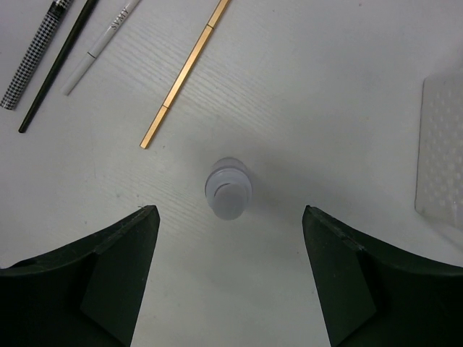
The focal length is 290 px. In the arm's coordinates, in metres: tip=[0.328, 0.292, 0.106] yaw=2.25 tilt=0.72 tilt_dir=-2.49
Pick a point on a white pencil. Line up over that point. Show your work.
White pencil: at (92, 54)
Where the gripper would land: (228, 206)
Gap right in the image: about -0.109 m
Gap up in the image: about 0.105 m
Image right, in the arm's axes = (cos(yaw), sin(yaw)) = (cos(2.25), sin(2.25)) = (-0.628, 0.778)
Image up, in the arm's axes = (-sin(yaw), cos(yaw)) = (-0.778, -0.628)
Move = gap right * image right + gap up * image up = -0.109 * (-0.628, 0.778) + 0.105 * (-0.778, -0.628) = (-0.013, -0.151) m
Goal = tip + move = (0.328, 0.292) + (-0.013, -0.151) = (0.315, 0.141) m
Length of the move = sqrt((-0.013)^2 + (-0.151)^2) = 0.152 m
Already lined up (within 0.02 m)? 0.152 >= 0.02, so no
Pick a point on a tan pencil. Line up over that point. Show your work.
Tan pencil: at (145, 144)
Where the gripper would land: (228, 206)
Gap right in the image: about -0.068 m
Gap up in the image: about 0.032 m
Image right, in the arm's axes = (cos(yaw), sin(yaw)) = (cos(2.25), sin(2.25)) = (-0.628, 0.778)
Image up, in the arm's axes = (-sin(yaw), cos(yaw)) = (-0.778, -0.628)
Move = gap right * image right + gap up * image up = -0.068 * (-0.628, 0.778) + 0.032 * (-0.778, -0.628) = (0.018, -0.073) m
Goal = tip + move = (0.328, 0.292) + (0.018, -0.073) = (0.346, 0.219) m
Length of the move = sqrt(0.018^2 + (-0.073)^2) = 0.075 m
Already lined up (within 0.02 m)? 0.075 >= 0.02, so no
